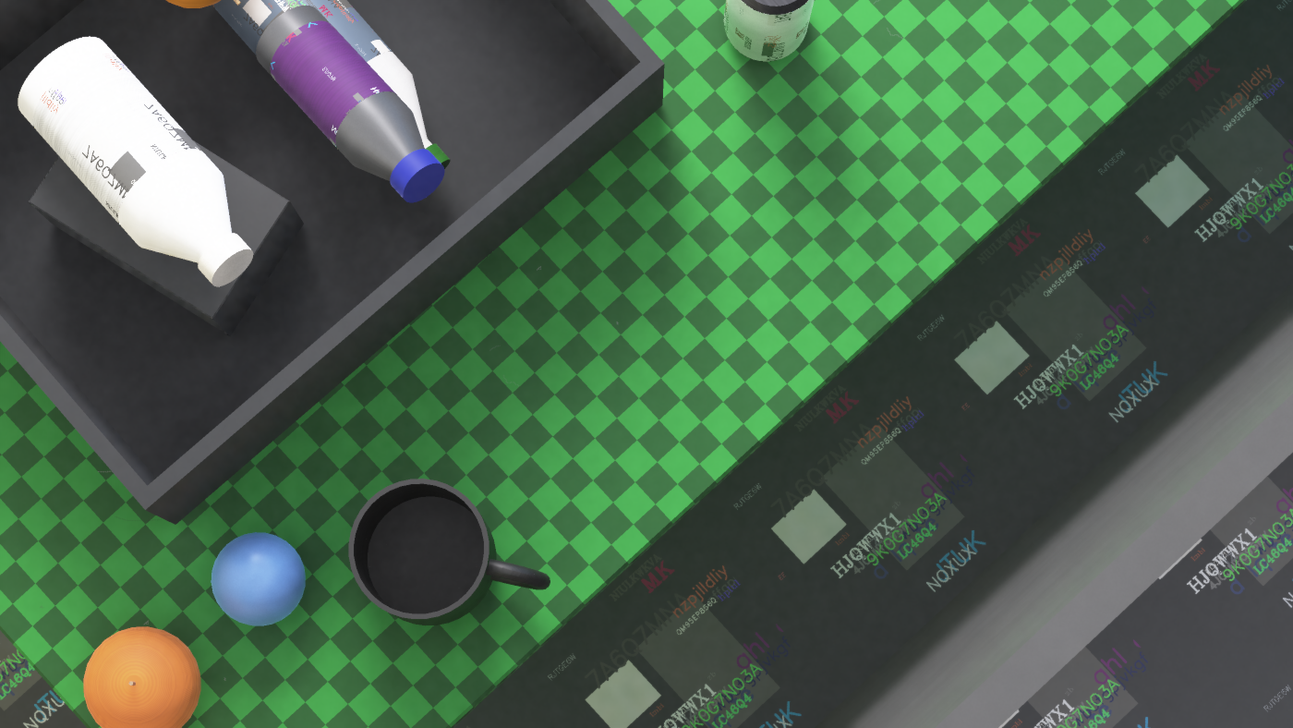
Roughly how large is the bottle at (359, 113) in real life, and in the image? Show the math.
Physical size ≈ 14.3 cm
Opposite edges: (274, 20), (431, 191)
Size in the image = √((431 − 274)² + (191 − 20)²) = 232 px
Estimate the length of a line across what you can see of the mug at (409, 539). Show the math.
Physical size ≈ 8.9 cm
Opposite edges: (368, 500), (477, 605)
Size in the image = √((477 − 368)² + (605 − 500)²) = 151 px
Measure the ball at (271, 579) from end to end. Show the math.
Physical size ≈ 5.6 cm
Opposite edges: (211, 579), (305, 579)
Size in the image = 305 − 211 = 94 px
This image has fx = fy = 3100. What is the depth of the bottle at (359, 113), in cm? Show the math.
Depth = focal length × physical size / size in the image = 3100 × 14.3 / 232 = 191.1 cm
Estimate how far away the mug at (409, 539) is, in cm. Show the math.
Depth = focal length × physical size / size in the image = 3100 × 8.9 / 151 = 182.7 cm
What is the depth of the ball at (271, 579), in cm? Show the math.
Depth = focal length × physical size / size in the image = 3100 × 5.6 / 94 = 184.7 cm
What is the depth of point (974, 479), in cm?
254.7
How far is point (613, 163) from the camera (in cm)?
194.0
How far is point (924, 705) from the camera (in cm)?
164.2
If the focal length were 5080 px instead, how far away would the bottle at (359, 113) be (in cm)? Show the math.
Depth = focal length × physical size / size in the image = 5080 × 14.3 / 232 = 313.1 cm
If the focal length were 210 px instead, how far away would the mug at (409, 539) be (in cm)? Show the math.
Depth = focal length × physical size / size in the image = 210 × 8.9 / 151 = 12.4 cm
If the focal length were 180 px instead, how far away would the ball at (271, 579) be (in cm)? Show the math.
Depth = focal length × physical size / size in the image = 180 × 5.6 / 94 = 10.7 cm
